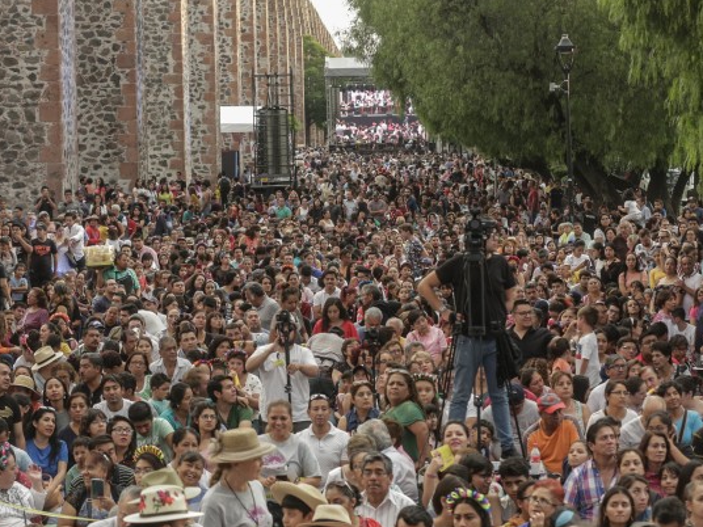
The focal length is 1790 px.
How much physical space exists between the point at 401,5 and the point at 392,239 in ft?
48.5

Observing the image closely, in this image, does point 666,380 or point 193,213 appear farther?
point 193,213

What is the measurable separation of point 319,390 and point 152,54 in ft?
114

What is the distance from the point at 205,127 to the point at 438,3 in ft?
58.8

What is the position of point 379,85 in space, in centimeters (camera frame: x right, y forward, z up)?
(80, 5058, 504)

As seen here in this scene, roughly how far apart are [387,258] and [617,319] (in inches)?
234

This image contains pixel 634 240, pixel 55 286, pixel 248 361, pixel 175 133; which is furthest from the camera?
pixel 175 133

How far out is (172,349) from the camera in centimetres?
1450

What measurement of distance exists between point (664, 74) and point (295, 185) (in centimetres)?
2948

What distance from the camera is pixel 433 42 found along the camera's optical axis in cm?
3827

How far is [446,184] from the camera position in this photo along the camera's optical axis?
49087 mm

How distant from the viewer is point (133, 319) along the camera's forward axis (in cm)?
1613

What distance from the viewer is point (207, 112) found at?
55.1 m

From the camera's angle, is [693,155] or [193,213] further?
[193,213]

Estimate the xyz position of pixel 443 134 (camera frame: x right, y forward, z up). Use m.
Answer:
(2.18, 42.03, 3.04)

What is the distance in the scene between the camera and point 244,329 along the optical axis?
52.3 feet

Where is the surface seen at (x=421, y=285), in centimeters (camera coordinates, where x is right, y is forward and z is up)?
(49, 1248, -15)

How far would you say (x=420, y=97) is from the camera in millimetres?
42261

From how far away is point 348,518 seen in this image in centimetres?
757

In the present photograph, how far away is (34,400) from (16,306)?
6.56 m

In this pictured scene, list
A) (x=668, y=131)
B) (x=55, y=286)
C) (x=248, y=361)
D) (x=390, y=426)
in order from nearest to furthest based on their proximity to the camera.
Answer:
(x=390, y=426) → (x=248, y=361) → (x=55, y=286) → (x=668, y=131)

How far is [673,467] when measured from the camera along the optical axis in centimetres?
1007

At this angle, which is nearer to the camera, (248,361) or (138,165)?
(248,361)
